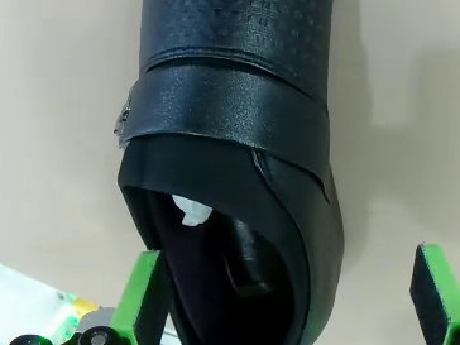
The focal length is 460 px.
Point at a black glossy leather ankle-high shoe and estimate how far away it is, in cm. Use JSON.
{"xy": [226, 182], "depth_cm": 13.3}
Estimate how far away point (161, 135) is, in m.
0.138
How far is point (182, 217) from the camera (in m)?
0.170
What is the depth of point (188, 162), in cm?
13.3
